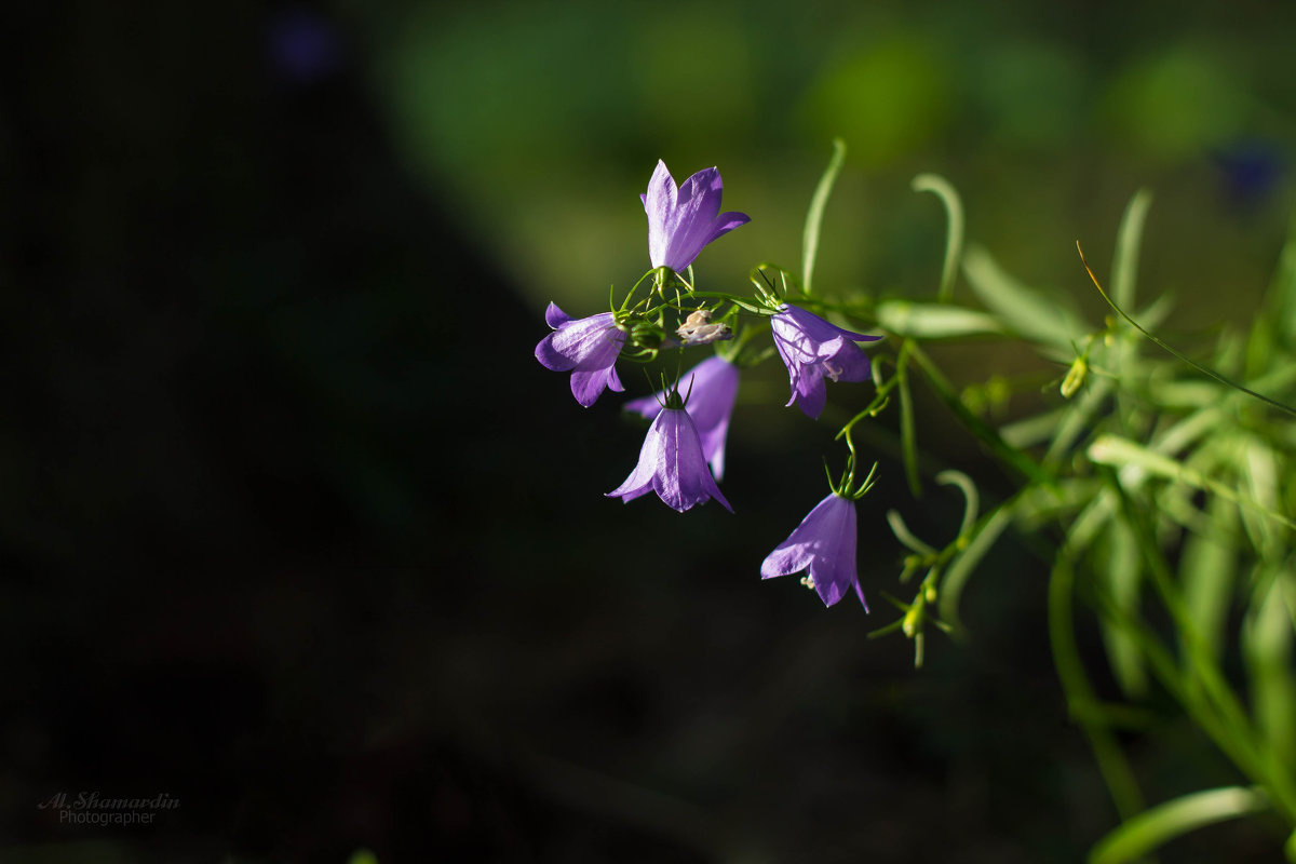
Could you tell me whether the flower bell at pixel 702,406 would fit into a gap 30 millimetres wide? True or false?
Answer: True
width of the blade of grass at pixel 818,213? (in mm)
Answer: It's about 2 millimetres across.
